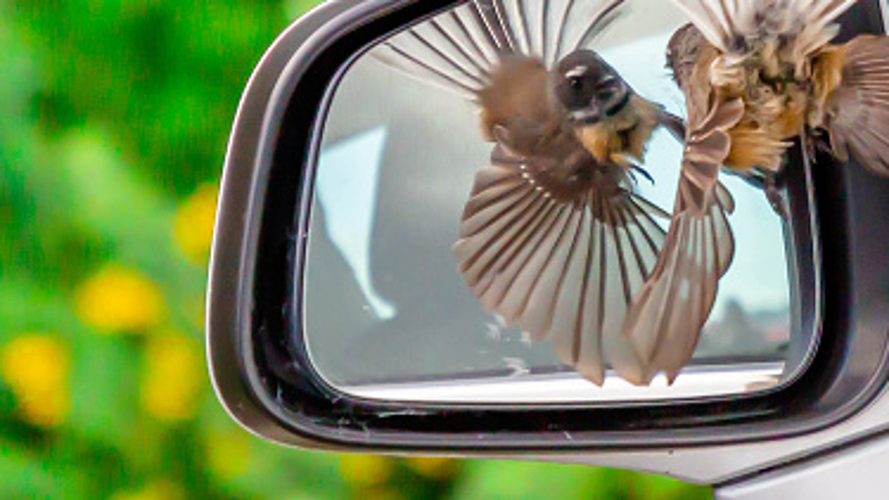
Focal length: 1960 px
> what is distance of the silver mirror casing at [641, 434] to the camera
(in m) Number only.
0.545
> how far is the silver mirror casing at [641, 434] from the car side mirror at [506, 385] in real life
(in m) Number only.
0.041
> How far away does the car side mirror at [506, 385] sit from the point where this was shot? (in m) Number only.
0.554
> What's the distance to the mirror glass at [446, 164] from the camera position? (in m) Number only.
0.548
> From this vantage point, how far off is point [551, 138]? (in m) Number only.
0.514
